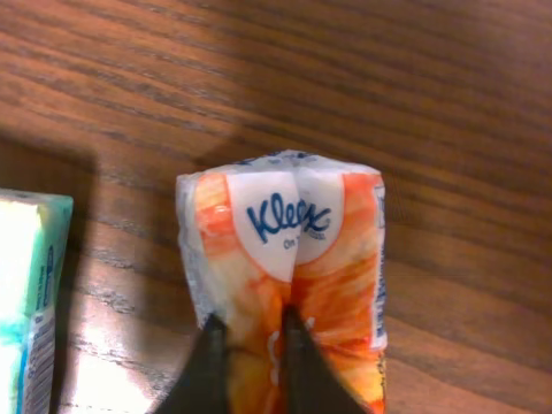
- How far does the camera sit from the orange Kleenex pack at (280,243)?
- 8.3 centimetres
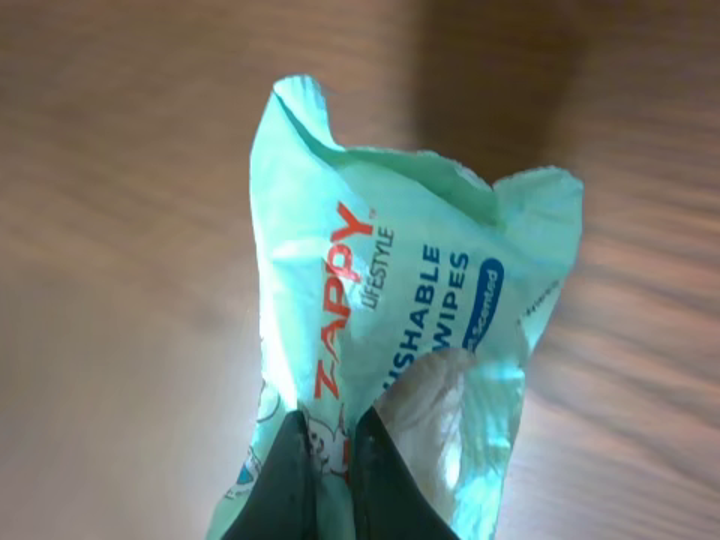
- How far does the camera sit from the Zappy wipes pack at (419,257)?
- 8.9 centimetres
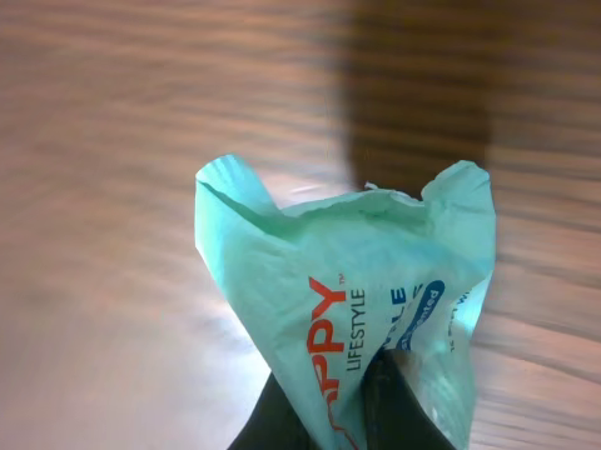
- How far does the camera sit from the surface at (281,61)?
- 12.2 centimetres
